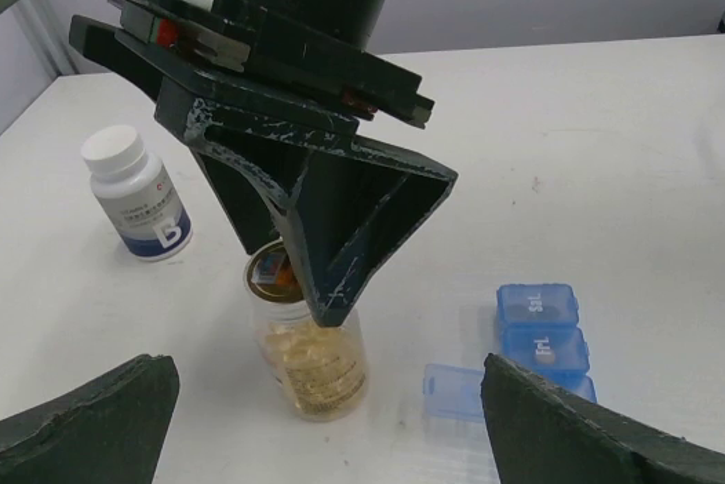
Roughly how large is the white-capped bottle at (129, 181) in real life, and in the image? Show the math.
Real span ≈ 9.4 cm
Endpoints: (103, 129), (167, 256)
Span in pixels = √((167 - 103)² + (256 - 129)²) = 142 px
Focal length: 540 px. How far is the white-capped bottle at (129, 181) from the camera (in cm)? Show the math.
Depth = focal length · real span / span in pixels = 540 · 9.4 / 142 = 35.7 cm
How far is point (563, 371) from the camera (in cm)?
26.1
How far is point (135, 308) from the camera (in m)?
0.369
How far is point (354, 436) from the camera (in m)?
0.281
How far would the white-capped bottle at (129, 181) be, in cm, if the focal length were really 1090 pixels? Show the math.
Depth = focal length · real span / span in pixels = 1090 · 9.4 / 142 = 72.2 cm
